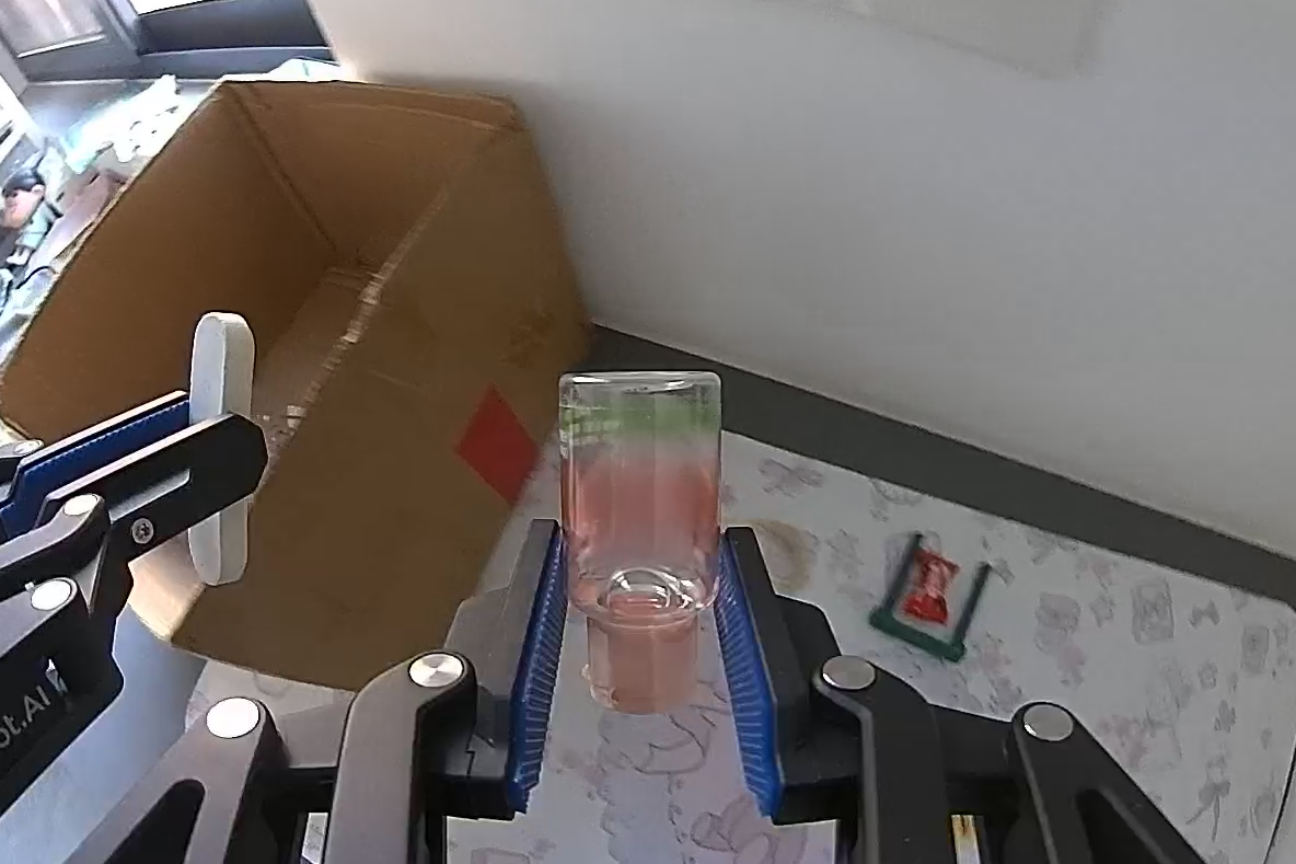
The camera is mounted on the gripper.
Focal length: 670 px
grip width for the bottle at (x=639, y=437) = 2.6 centimetres
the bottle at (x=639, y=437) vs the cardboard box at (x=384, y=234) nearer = The bottle
